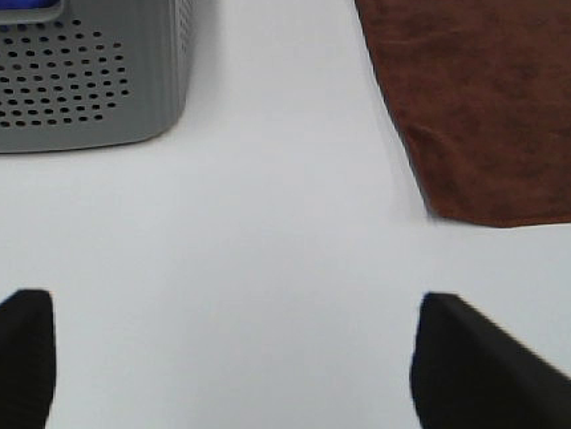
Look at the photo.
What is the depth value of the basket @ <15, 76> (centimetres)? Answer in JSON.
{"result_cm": 39.2}

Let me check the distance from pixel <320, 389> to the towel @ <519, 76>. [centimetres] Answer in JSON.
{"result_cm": 31.5}

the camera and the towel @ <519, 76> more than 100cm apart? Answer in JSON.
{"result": false}

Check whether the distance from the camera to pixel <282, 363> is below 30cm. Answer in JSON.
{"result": false}

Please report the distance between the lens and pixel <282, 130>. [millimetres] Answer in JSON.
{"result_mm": 490}

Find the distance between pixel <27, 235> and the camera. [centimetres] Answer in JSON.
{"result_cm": 42.1}

